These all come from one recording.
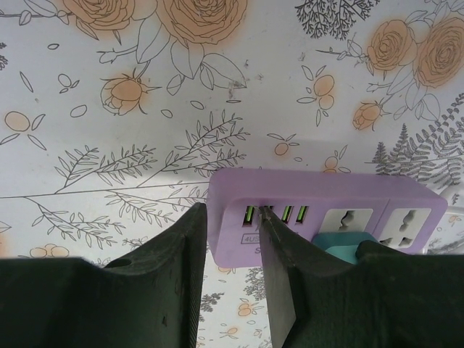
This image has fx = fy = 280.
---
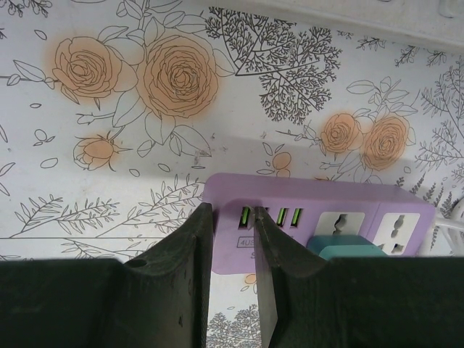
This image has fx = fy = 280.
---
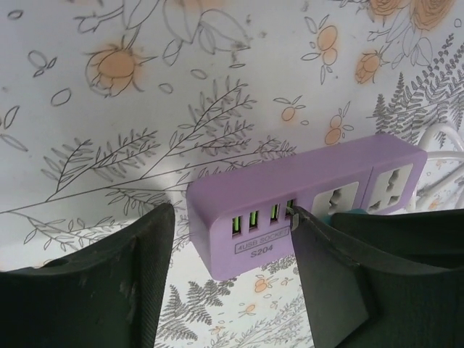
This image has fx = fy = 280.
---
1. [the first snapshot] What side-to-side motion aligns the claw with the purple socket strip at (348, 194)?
Estimate: 6.7cm to the right.
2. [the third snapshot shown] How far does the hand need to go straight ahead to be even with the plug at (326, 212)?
Around 0.8cm forward.
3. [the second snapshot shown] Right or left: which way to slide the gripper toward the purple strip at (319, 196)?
Confirmed: right.
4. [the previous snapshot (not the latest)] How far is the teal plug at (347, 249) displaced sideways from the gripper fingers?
Just about 6.5cm to the right.
